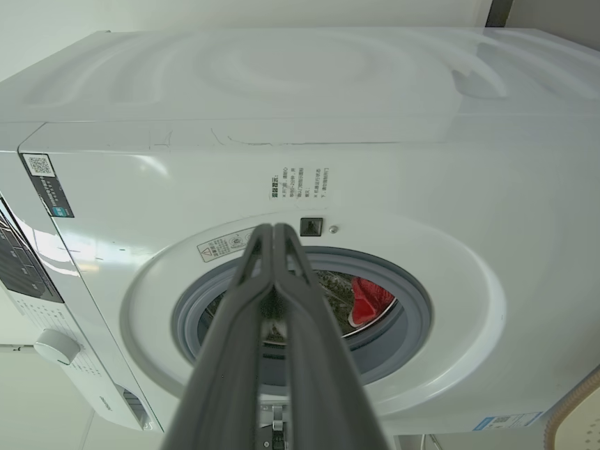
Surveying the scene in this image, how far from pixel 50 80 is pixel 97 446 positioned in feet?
3.811

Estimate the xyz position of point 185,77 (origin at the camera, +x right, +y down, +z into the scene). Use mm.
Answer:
(-138, -177, 396)

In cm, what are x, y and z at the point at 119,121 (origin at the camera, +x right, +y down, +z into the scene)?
(-16.2, -9.3, 29.2)

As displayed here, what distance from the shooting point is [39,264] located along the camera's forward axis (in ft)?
1.115

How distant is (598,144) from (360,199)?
19.7 centimetres

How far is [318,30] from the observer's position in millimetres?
647

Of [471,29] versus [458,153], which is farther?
[471,29]

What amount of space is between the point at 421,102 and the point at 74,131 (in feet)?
1.053

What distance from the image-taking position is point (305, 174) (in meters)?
0.285

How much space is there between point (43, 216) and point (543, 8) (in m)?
0.899

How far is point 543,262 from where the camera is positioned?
377mm

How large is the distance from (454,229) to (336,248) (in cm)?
11.4

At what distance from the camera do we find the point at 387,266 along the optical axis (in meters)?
0.395

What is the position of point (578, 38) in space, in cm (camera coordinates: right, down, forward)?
(47.8, -32.1, 60.1)

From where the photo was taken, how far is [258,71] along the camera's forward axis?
0.421 m

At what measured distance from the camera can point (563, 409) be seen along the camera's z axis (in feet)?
1.529

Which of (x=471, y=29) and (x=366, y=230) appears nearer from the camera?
(x=366, y=230)

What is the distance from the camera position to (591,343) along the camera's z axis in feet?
1.643

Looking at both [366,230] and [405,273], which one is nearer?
[366,230]

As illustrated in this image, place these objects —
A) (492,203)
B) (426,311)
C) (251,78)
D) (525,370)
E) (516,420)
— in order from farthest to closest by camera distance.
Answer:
(516,420) → (525,370) → (426,311) → (251,78) → (492,203)

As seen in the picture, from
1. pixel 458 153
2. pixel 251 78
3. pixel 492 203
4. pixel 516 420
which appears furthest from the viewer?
pixel 516 420

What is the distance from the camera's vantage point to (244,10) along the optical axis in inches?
27.37

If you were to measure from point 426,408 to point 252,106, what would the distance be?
567mm
